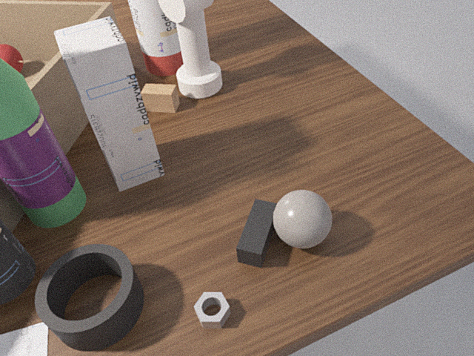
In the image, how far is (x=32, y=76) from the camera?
78.2 cm

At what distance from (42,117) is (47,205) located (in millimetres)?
112

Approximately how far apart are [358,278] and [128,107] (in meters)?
0.328

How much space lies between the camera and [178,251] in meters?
0.487

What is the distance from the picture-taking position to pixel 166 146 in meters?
0.619

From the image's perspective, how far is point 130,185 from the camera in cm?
56.2

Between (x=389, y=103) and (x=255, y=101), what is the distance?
216 millimetres

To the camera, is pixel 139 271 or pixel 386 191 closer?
pixel 139 271

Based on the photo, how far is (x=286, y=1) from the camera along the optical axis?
2774mm

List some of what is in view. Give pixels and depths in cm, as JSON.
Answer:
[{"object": "block", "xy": [256, 233], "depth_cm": 46.2}, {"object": "ball", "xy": [302, 219], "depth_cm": 43.3}]

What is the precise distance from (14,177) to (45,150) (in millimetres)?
46

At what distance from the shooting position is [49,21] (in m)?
0.747

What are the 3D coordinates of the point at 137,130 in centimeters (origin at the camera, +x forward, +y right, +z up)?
(50.7, -12.5, 5.9)

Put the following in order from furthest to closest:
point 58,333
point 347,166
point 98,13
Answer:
point 98,13, point 347,166, point 58,333

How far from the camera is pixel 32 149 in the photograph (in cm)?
44.4

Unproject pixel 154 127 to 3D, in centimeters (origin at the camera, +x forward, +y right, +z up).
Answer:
(65.2, -13.3, 8.0)

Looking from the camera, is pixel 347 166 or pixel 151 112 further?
pixel 151 112

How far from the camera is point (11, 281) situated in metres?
0.439
